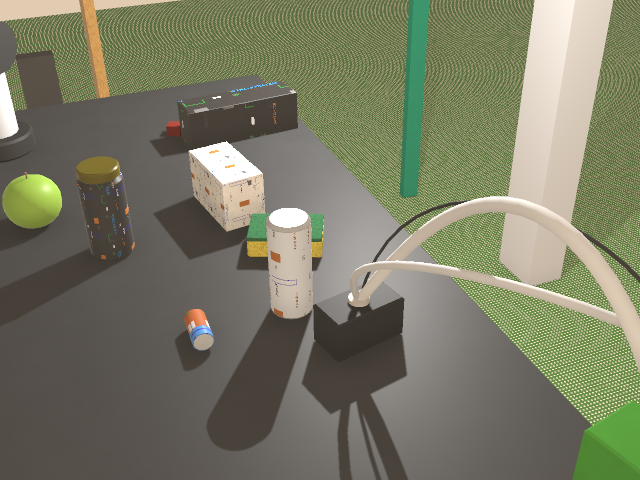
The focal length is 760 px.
| the box near 227,185 depth from viewpoint | 1.086 meters |
| camera-nearest of the jar near 105,207 and the surface at 369,134 | the jar near 105,207 |
| the battery near 199,329 distance from viewpoint | 0.892 meters |
| the surface at 598,254 or the surface at 102,200 farther away | the surface at 102,200 |
